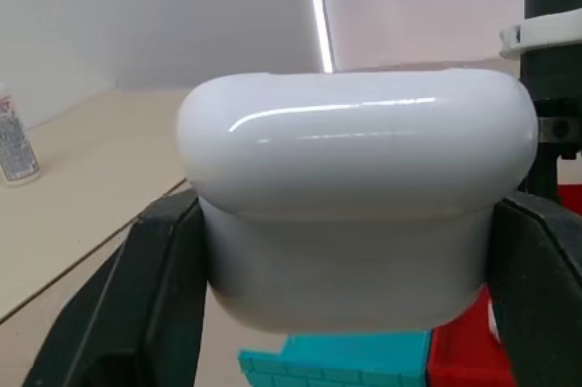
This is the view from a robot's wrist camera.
How wide is the case located at (x=355, y=194) where the fingers would close on it? No need to be exact.
5 centimetres
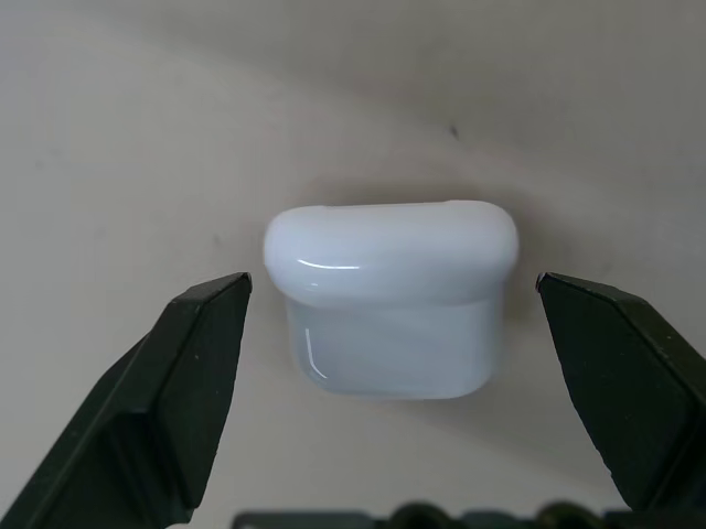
How wide is the white case located at (x=392, y=298) where the fingers would close on it? No need to be exact.
5 centimetres
